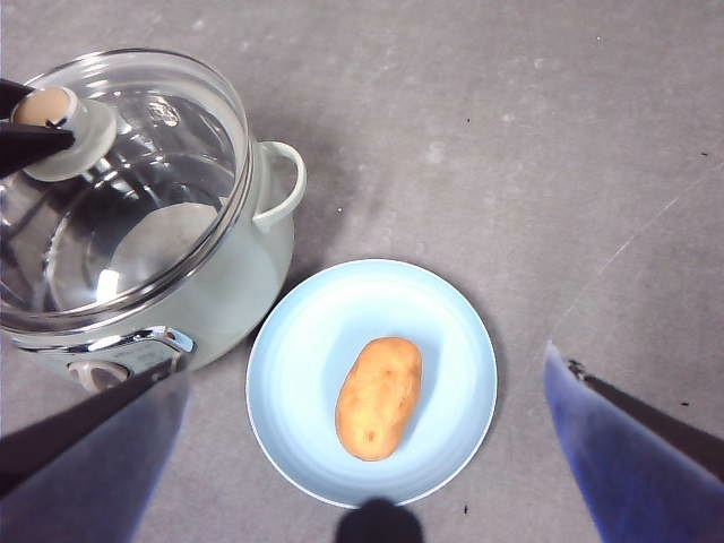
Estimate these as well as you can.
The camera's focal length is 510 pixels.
Operator: Which direction and how far sideways to align the fingertips with the plate located at column 453, row 328? Use inches.
Robot: 2.8 to the right
Operator: What's the camera's distance to the plate located at column 453, row 328? Use inches. Digits only.
Robot: 17.1
